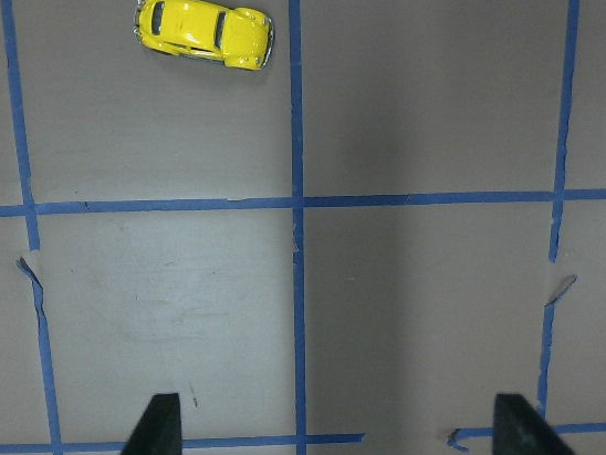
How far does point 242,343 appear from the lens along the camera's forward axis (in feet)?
1.621

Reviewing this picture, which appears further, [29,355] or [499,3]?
[29,355]

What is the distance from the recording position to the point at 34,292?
1.556ft

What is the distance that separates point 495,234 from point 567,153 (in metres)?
0.097

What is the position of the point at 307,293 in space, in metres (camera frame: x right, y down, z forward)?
(0.005, 0.063, 0.488)

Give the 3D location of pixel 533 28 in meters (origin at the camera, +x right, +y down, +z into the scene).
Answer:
(0.202, -0.175, 0.451)

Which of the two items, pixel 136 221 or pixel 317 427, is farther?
pixel 317 427

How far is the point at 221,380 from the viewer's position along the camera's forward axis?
1.642 feet

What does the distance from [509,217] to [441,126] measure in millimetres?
108

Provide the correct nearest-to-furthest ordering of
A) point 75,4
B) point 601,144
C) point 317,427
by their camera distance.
point 75,4 < point 601,144 < point 317,427

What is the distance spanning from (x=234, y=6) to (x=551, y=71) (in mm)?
285

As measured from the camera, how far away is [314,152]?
0.462 meters

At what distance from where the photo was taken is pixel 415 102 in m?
0.458

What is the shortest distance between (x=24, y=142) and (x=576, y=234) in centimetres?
51.3

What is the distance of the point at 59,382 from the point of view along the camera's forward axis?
493 millimetres

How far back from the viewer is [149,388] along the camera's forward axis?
1.635ft

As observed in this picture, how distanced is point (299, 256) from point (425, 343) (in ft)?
0.499

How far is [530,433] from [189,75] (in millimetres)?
399

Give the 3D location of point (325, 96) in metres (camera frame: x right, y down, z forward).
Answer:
(0.020, -0.115, 0.453)

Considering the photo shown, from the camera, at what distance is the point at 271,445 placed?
0.517 m

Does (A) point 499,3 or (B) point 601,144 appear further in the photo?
(B) point 601,144

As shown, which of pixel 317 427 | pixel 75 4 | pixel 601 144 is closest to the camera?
pixel 75 4

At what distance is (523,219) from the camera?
19.06 inches
